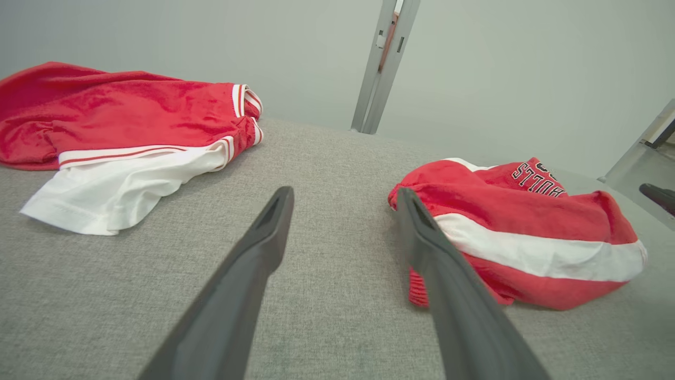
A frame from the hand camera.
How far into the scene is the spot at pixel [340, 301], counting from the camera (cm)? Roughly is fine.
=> roughly 18 cm
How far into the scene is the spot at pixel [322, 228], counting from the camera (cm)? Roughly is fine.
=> roughly 23 cm
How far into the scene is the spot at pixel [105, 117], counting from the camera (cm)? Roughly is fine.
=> roughly 26 cm
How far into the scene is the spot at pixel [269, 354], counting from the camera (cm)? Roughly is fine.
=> roughly 15 cm
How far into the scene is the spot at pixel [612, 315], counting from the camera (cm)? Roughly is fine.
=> roughly 23 cm
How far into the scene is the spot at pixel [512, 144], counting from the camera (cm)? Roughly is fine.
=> roughly 82 cm
